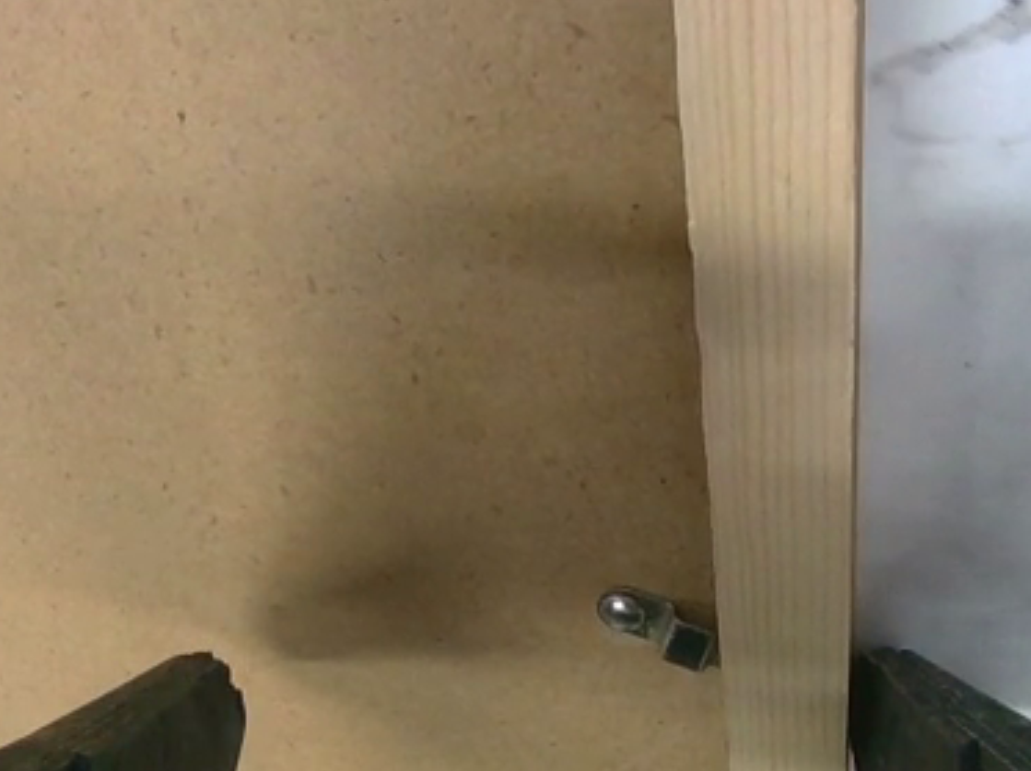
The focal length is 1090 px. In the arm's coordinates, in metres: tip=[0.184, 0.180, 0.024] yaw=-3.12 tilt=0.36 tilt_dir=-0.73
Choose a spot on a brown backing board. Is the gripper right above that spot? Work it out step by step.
Brown backing board: at (194, 263)
Going straight down, the gripper lands at: (552, 649)
Offset right in the image ≈ -0.044 m
Offset up in the image ≈ 0.053 m
Image right, in the arm's axes = (cos(yaw), sin(yaw)) = (cos(-3.12), sin(-3.12)) = (-1.000, -0.022)
Image up, in the arm's axes = (-sin(yaw), cos(yaw)) = (0.022, -1.000)
Move = offset right * image right + offset up * image up = -0.044 * (-1.000, -0.022) + 0.053 * (0.022, -1.000) = (0.045, -0.052) m
New position = tip + move = (0.184, 0.180) + (0.045, -0.052) = (0.229, 0.128) m
Length of the move = sqrt(0.045^2 + (-0.052)^2) = 0.069 m
Lined up (within 0.02 m)? 0.069 >= 0.02, so no
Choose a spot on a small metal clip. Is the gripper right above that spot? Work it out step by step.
Small metal clip: at (628, 612)
Going straight down, the gripper lands at: (552, 649)
Offset right in the image ≈ 0.011 m
Offset up in the image ≈ 0.010 m
Image right, in the arm's axes = (cos(yaw), sin(yaw)) = (cos(-3.12), sin(-3.12)) = (-1.000, -0.022)
Image up, in the arm's axes = (-sin(yaw), cos(yaw)) = (0.022, -1.000)
Move = offset right * image right + offset up * image up = 0.011 * (-1.000, -0.022) + 0.010 * (0.022, -1.000) = (-0.011, -0.010) m
New position = tip + move = (0.184, 0.180) + (-0.011, -0.010) = (0.173, 0.170) m
Length of the move = sqrt((-0.011)^2 + (-0.010)^2) = 0.015 m
Lined up (within 0.02 m)? 0.015 < 0.02, so yes
